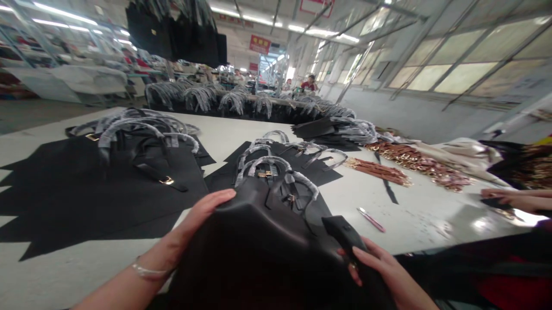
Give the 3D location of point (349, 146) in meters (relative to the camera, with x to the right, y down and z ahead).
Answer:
(0.549, -0.109, 1.024)

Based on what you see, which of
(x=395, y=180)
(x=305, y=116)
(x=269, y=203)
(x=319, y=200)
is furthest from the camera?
(x=305, y=116)

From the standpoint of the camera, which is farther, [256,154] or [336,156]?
[336,156]

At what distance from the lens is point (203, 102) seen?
121.1cm

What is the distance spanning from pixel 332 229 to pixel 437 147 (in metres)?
1.373

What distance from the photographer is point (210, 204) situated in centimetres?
22.8

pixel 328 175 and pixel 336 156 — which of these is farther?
pixel 336 156

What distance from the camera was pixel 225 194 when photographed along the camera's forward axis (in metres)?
0.255

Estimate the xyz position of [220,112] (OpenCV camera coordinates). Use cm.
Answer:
(-54.1, -56.6, 128.7)

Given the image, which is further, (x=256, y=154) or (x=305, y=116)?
(x=305, y=116)

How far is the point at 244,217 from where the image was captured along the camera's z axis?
0.236 meters

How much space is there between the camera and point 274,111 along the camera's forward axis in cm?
188.3

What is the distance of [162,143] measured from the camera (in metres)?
0.528

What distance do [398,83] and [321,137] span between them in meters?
3.746

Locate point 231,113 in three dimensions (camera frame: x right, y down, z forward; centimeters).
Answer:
(-43.9, -55.9, 131.0)

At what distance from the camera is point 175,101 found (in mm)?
1207

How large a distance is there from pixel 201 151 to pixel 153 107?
1.078 metres

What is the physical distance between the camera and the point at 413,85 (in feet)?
9.188

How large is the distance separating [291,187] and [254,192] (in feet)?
0.858

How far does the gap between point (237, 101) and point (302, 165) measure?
108.8 centimetres

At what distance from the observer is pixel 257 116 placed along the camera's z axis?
5.069 ft

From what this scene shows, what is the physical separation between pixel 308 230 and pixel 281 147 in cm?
55.1

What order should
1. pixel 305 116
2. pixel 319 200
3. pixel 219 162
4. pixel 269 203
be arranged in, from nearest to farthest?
1. pixel 269 203
2. pixel 319 200
3. pixel 219 162
4. pixel 305 116
